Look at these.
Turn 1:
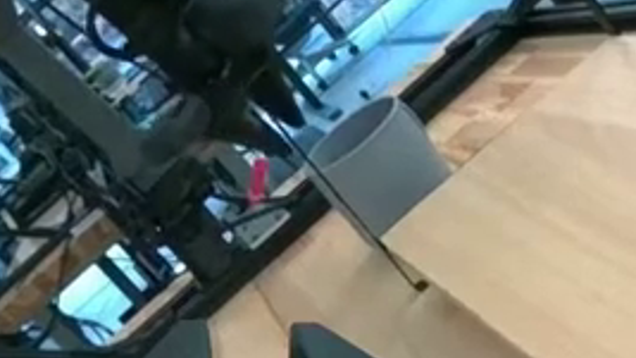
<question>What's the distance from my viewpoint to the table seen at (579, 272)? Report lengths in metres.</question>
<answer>Approximately 0.354 m.</answer>
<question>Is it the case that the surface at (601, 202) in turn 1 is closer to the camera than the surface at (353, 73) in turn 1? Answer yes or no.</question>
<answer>yes</answer>
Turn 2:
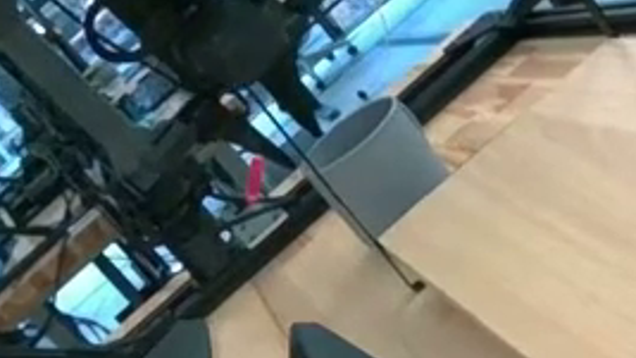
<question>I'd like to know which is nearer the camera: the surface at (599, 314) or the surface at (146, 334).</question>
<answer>Looks like the surface at (599, 314).</answer>
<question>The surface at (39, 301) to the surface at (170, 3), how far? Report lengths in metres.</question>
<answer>About 1.357 m.</answer>
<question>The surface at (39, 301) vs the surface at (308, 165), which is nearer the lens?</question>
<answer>The surface at (308, 165) is closer.</answer>
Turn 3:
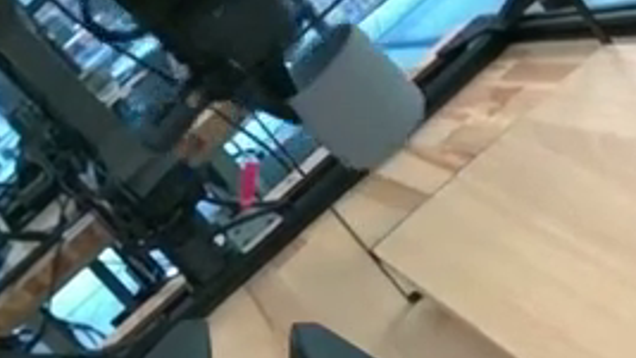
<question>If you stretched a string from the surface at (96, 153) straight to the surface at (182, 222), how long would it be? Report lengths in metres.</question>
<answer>Around 0.110 m.</answer>
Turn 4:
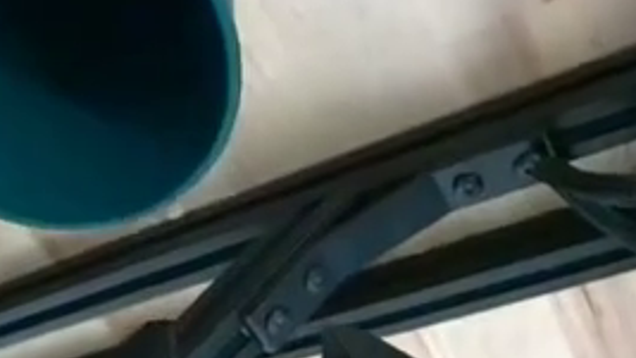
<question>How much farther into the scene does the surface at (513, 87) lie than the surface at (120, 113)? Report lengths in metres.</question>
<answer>Around 0.081 m deeper.</answer>
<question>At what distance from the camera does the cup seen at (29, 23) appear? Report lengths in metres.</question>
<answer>Depth: 0.202 m.</answer>
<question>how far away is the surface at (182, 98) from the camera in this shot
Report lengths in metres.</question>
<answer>Close to 0.177 m.</answer>
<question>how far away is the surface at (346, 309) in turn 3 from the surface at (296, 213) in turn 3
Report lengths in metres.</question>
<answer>Somewhere around 0.208 m.</answer>
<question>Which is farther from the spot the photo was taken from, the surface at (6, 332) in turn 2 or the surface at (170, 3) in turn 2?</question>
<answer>Probably the surface at (6, 332) in turn 2.</answer>
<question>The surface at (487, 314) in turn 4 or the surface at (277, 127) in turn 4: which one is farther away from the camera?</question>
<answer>Probably the surface at (487, 314) in turn 4.</answer>
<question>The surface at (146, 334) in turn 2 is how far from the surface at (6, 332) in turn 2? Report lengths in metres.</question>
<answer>My estimate is 1.066 m.</answer>
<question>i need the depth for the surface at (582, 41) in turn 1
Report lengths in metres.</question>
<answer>0.693 m, roughly.</answer>
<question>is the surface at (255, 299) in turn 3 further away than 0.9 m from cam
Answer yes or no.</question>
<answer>no</answer>
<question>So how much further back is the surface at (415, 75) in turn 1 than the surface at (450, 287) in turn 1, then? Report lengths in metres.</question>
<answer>Something like 0.439 m.</answer>
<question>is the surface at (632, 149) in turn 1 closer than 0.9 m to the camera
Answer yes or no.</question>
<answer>yes</answer>
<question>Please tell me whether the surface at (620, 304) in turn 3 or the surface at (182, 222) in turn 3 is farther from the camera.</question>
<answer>My answer is the surface at (182, 222) in turn 3.</answer>
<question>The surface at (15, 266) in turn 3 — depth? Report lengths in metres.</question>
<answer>About 1.852 m.</answer>
